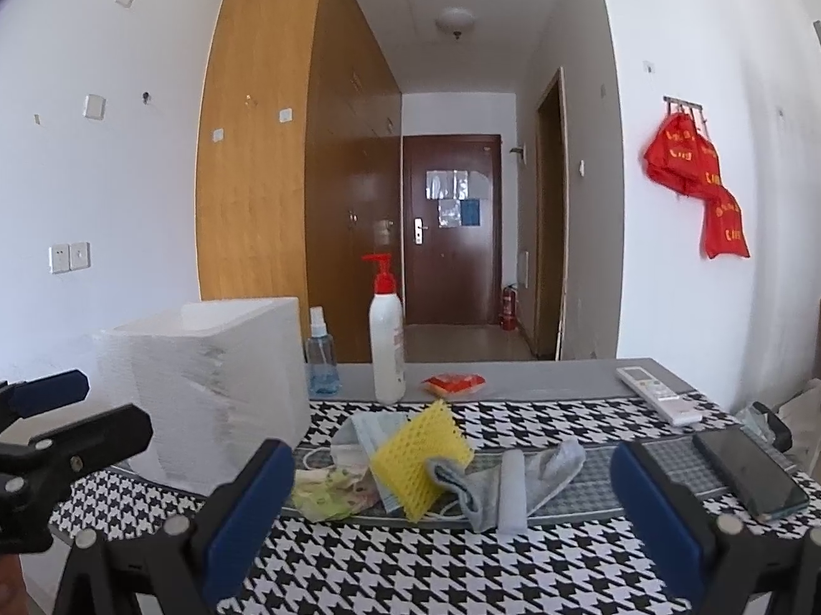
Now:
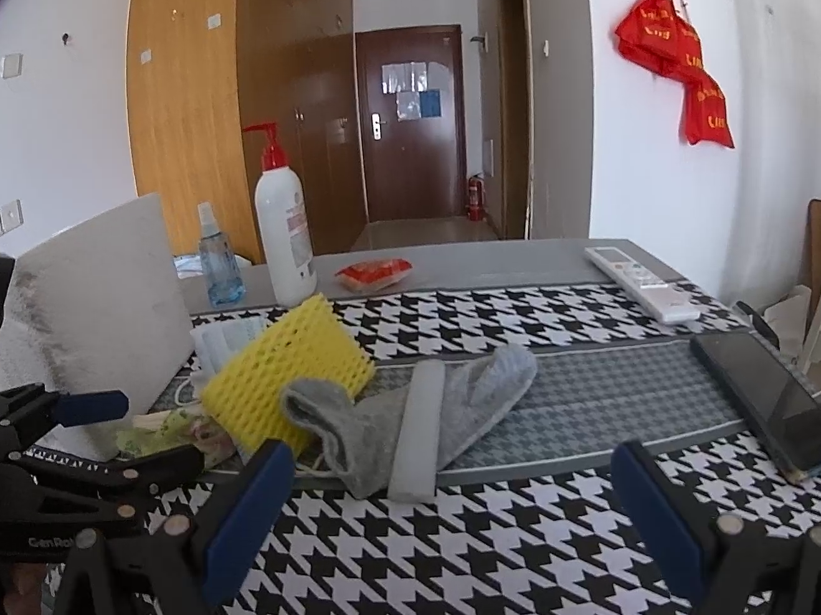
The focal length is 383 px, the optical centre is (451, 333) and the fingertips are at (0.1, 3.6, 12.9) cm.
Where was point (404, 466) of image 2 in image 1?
[507, 514]
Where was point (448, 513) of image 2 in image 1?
[535, 540]
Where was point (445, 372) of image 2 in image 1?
[524, 458]
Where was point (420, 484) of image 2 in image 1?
[518, 524]
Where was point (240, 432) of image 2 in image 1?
[399, 487]
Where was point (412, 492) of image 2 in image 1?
[514, 528]
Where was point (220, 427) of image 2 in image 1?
[373, 484]
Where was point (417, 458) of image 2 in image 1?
[514, 509]
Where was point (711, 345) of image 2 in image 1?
[708, 439]
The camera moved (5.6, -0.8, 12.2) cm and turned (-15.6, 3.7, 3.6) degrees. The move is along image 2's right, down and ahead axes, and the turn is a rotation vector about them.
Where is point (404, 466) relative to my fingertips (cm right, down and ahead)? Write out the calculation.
Match in image 1: (507, 514)
Lens distortion: too large to triangulate
Estimated depth ≈ 18.8 cm
Right of the camera ≈ -2.4 cm
Down from the camera ≈ 6.9 cm
Offset = (right, down, depth) - fingertips = (-2.4, 6.9, 18.8) - (0.1, 3.6, 12.9) = (-2.5, 3.3, 5.9) cm
Between the fingers? no
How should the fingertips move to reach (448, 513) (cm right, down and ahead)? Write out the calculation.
Match in image 1: (535, 540)
Lens distortion: too large to triangulate
Estimated depth ≈ 17.3 cm
Right of the camera ≈ -0.2 cm
Down from the camera ≈ 8.8 cm
Offset = (right, down, depth) - fingertips = (-0.2, 8.8, 17.3) - (0.1, 3.6, 12.9) = (-0.3, 5.2, 4.4) cm
Between the fingers? no
